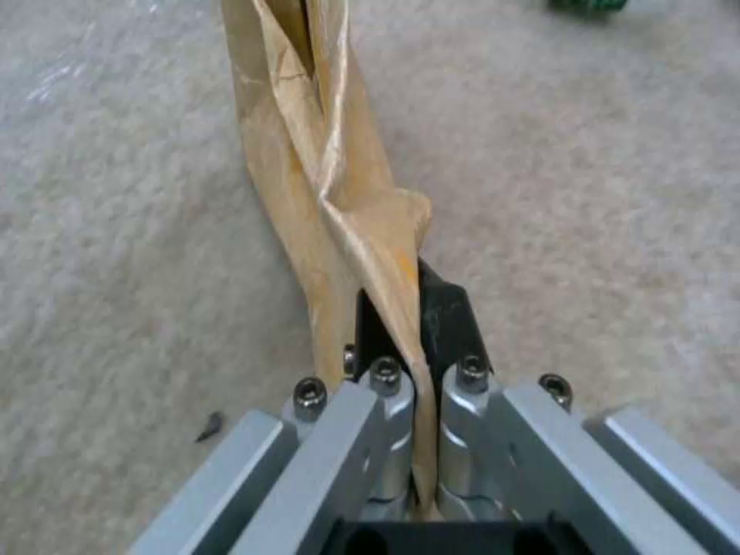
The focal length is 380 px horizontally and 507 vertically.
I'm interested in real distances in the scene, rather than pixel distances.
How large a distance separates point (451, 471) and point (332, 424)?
40 mm

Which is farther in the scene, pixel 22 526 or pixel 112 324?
pixel 112 324

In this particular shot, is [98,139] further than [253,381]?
Yes

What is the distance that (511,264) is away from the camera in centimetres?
18.4

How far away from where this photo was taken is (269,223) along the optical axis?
0.614ft

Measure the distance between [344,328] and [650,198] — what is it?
186 mm

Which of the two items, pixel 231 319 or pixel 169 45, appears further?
pixel 169 45

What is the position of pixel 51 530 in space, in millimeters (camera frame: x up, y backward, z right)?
(-66, -131, -111)

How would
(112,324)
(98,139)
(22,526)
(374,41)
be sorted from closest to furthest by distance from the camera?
(22,526)
(112,324)
(98,139)
(374,41)

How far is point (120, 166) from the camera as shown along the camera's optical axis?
0.651ft

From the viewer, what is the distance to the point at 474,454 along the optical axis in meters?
0.093

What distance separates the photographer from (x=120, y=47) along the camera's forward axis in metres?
0.238

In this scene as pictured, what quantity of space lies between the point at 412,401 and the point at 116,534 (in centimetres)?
11.5

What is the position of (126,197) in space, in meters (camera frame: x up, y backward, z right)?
(0.032, -0.190, -0.124)

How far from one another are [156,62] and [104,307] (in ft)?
0.429

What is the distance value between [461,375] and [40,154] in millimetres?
235

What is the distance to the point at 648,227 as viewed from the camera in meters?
0.197

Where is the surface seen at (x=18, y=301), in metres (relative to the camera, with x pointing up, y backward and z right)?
(-0.007, -0.165, -0.155)

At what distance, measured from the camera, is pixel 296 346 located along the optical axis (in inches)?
6.39

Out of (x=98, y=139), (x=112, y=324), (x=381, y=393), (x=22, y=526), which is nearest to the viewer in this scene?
(x=381, y=393)

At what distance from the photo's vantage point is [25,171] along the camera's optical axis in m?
0.194

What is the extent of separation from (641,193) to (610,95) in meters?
0.063

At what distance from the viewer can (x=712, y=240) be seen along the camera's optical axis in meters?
0.196
